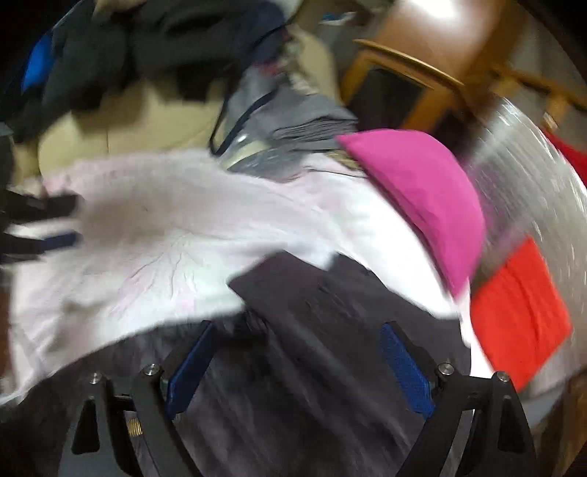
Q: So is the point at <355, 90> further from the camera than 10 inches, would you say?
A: Yep
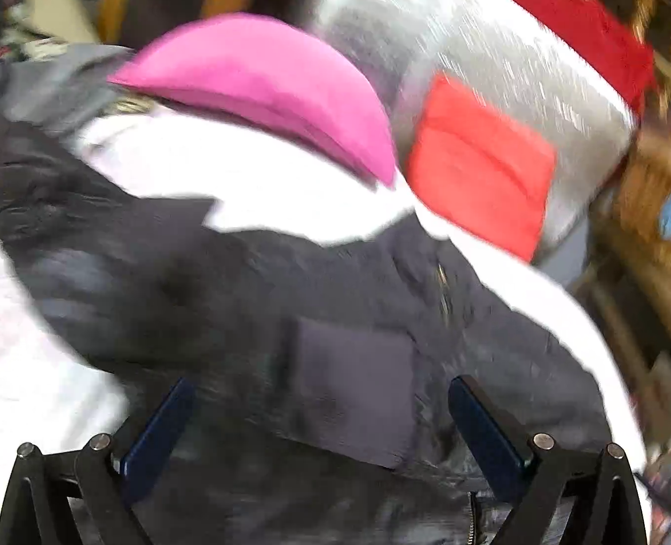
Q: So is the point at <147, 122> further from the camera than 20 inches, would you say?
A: Nope
